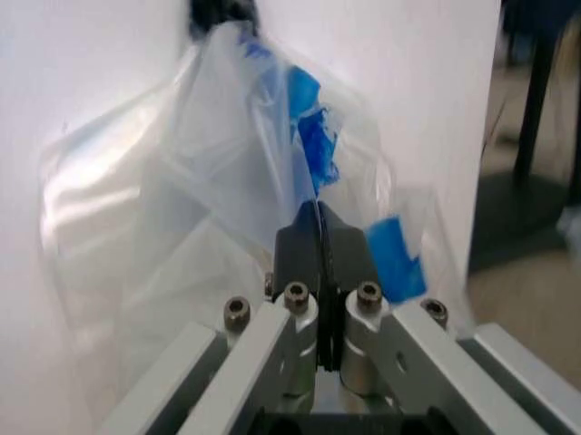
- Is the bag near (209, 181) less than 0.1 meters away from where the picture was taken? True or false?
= false
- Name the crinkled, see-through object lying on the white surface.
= a clear plastic bag
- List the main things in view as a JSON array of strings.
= ["robot gripper", "clear plastic bag", "blue pieces", "white surface", "dark furniture", "floor"]
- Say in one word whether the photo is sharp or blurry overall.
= Blurry
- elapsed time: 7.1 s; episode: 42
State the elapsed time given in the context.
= 7.1 s
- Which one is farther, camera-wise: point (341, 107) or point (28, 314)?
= point (341, 107)
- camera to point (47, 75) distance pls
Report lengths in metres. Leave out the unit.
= 0.194
